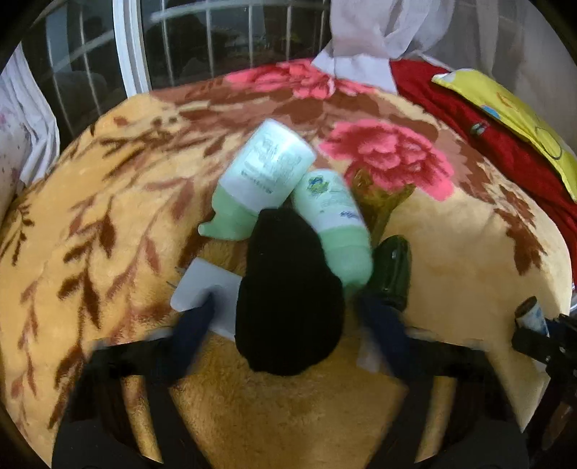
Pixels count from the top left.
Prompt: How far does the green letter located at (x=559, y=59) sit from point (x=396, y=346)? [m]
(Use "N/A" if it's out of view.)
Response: N/A

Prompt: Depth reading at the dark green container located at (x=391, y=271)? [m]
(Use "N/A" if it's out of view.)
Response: 0.12 m

